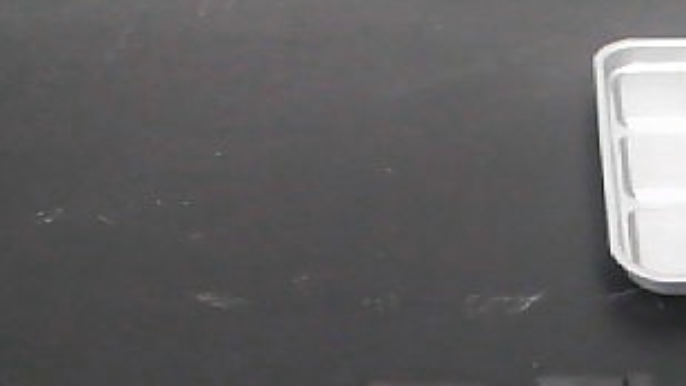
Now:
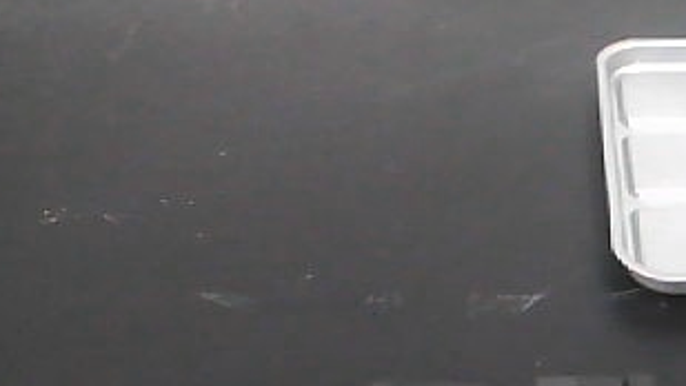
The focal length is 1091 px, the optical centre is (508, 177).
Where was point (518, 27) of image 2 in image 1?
[515, 27]
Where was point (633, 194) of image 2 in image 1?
[630, 194]
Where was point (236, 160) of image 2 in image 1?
[232, 161]
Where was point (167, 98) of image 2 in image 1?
[163, 99]
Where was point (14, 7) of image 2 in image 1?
[9, 7]
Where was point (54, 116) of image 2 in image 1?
[49, 117]
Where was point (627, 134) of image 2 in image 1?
[624, 134]
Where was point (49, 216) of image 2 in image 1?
[44, 217]
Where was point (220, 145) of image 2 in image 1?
[216, 145]
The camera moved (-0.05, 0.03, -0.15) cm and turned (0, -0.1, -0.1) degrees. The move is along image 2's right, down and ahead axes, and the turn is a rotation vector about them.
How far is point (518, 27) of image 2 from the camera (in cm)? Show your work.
In image 1: (515, 27)
Lens distortion: small
Corrected for the turn = (515, 27) rotated by (0, 0.1, 0.1) degrees = (517, 27)
Shift in x = 517 - 518 = -1 px, too small to triangulate
Estimated depth ≈ 47.9 cm
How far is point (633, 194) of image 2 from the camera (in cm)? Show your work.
In image 1: (630, 194)
Lens distortion: small
Corrected for the turn = (630, 194) rotated by (0, 0.1, 0.1) degrees = (632, 194)
Shift in x = 632 - 633 = -1 px, too small to triangulate
Estimated depth ≈ 37.5 cm
